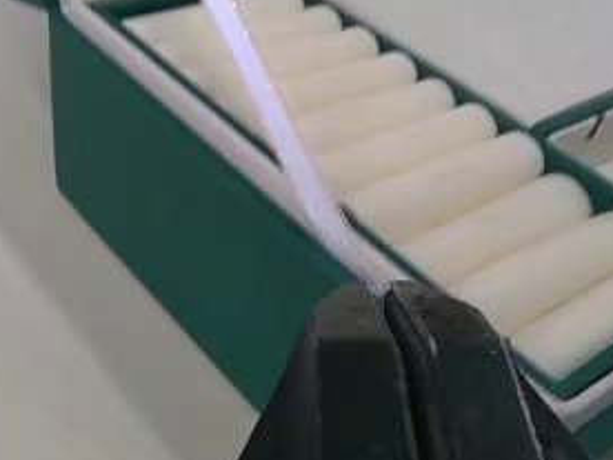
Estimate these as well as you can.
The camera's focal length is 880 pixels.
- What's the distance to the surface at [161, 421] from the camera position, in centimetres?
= 20.0
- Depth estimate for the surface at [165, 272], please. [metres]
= 0.218
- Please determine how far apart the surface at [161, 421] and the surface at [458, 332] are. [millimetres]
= 135
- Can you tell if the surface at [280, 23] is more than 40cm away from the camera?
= No
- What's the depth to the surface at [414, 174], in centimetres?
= 19.3
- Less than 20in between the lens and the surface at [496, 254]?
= Yes
